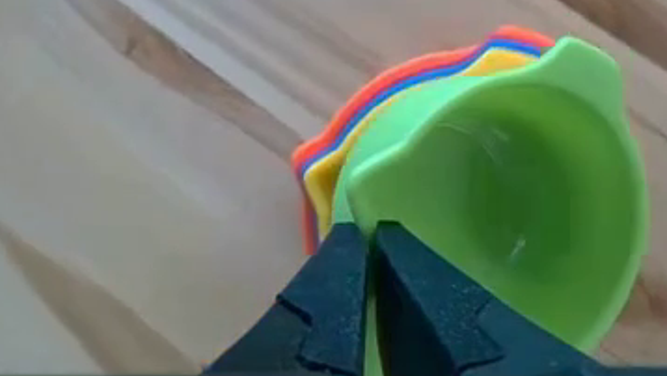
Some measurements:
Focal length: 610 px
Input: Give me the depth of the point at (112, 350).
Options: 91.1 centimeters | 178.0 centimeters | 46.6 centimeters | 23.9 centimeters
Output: 23.9 centimeters
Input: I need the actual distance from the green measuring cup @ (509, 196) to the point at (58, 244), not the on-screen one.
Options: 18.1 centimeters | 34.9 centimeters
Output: 18.1 centimeters
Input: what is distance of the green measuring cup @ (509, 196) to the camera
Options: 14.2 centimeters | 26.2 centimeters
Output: 14.2 centimeters
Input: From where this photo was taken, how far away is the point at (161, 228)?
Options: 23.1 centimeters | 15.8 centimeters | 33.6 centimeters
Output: 23.1 centimeters
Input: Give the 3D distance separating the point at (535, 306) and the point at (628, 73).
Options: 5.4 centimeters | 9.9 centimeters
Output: 9.9 centimeters
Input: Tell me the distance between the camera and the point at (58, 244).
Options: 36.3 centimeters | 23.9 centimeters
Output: 23.9 centimeters
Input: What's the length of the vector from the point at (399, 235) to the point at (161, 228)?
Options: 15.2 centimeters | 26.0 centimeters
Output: 15.2 centimeters
